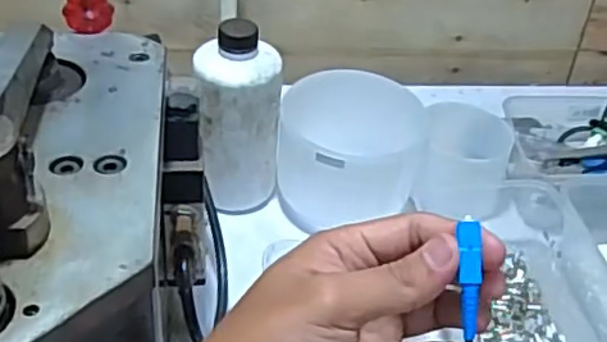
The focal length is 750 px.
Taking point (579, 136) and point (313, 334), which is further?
point (579, 136)

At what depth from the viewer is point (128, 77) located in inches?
16.37

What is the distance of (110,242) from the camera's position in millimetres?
311

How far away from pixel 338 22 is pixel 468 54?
0.180 metres

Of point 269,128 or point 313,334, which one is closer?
point 313,334

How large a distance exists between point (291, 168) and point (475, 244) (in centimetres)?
34.8

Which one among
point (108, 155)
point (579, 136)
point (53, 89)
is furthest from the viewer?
point (579, 136)

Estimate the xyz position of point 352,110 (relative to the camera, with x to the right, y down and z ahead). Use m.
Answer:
(0.042, -0.051, 0.638)

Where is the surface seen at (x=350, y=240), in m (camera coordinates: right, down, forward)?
(0.021, 0.030, 0.331)

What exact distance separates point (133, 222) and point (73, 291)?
0.043 metres

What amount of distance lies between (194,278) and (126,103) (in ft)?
0.480

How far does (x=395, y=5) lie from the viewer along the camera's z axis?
918 mm

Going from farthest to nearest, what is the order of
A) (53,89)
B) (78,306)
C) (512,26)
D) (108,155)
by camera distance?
(512,26), (53,89), (108,155), (78,306)

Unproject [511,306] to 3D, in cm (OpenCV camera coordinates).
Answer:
(16.0, 10.5, 58.0)

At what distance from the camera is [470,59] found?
3.203ft

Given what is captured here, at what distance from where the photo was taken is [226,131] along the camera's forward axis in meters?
0.602

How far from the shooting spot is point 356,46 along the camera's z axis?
94.1cm

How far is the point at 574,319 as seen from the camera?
586 mm

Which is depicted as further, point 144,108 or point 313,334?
point 144,108

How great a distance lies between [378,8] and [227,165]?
0.386 m

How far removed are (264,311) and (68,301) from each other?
0.076 m

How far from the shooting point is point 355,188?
616 millimetres

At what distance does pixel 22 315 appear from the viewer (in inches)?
10.97
